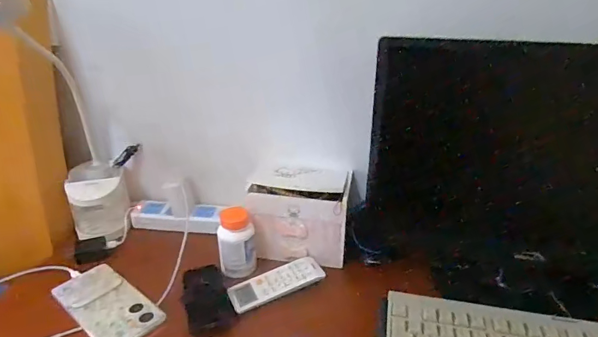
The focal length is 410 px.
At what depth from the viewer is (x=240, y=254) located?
0.582 meters

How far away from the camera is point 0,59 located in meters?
0.571

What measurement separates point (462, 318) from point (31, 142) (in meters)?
0.645

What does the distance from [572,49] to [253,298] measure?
0.498 m

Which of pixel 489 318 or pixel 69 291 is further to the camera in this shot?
pixel 69 291

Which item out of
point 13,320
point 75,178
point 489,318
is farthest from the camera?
point 75,178

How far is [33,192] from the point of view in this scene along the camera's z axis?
0.638 meters

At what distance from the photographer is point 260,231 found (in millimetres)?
612

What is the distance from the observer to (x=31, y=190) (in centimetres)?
63.7

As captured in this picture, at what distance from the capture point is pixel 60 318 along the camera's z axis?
0.583 meters

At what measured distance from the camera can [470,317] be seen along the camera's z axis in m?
0.497

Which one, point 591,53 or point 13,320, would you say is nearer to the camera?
point 591,53

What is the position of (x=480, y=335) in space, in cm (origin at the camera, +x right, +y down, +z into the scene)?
(21.8, 20.0, 47.4)

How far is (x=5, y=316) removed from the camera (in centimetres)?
55.7

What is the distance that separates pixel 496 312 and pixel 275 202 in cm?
32.7

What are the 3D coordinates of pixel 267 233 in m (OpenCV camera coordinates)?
(-0.046, 0.098, 0.612)

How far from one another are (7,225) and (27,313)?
17.1 centimetres

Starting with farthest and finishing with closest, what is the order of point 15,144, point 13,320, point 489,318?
point 15,144 → point 13,320 → point 489,318

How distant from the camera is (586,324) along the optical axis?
479 mm

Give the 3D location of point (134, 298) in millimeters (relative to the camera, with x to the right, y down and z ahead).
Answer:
(-219, 174, 554)

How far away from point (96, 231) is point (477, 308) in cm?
60.2

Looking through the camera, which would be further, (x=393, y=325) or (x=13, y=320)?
(x=13, y=320)

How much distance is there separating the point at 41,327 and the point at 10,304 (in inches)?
2.05
